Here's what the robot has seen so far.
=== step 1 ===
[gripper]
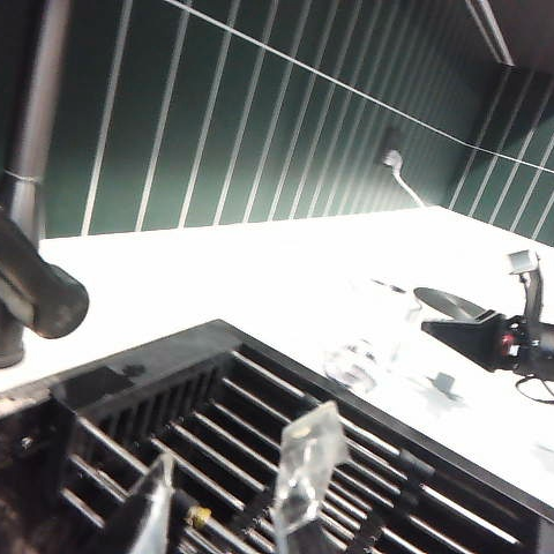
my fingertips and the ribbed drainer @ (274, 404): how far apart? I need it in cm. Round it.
43 centimetres.
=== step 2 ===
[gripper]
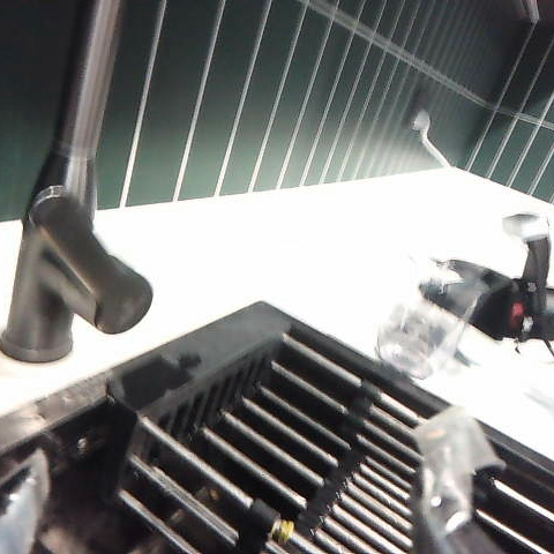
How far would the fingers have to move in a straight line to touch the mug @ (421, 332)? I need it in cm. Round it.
43 centimetres.
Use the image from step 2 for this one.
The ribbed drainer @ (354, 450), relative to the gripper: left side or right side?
Right.
